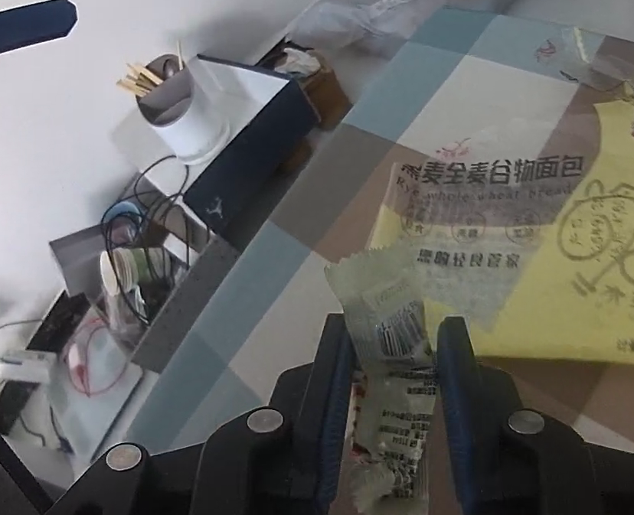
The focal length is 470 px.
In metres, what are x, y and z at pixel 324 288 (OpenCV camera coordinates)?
(0.003, 0.013, 0.196)

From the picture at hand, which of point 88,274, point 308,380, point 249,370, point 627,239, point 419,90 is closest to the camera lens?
point 308,380

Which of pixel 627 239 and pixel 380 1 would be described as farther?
pixel 380 1

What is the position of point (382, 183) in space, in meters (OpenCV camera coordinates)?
(0.029, -0.033, 0.205)

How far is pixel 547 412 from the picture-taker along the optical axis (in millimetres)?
134

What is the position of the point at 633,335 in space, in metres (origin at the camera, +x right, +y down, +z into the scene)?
(0.093, 0.026, 0.117)

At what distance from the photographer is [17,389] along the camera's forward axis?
95.9 cm

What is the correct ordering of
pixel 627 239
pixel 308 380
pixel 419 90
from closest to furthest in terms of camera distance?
pixel 308 380 < pixel 627 239 < pixel 419 90

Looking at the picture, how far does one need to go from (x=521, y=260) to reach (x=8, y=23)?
233mm

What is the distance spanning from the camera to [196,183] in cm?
64.1

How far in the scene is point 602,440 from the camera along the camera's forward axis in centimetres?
12.0

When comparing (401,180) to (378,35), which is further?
(378,35)

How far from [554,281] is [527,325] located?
18mm

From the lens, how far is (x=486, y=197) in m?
0.176

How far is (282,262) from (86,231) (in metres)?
0.760

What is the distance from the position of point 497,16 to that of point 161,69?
68.7 centimetres

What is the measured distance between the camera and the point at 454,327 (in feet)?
0.359

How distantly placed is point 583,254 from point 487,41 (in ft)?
0.441

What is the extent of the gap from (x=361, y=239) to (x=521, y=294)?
0.240ft

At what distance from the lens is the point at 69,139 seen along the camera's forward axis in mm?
829

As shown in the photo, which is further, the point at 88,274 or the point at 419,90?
the point at 88,274

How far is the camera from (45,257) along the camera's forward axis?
0.912 metres

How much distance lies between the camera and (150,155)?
91.0cm
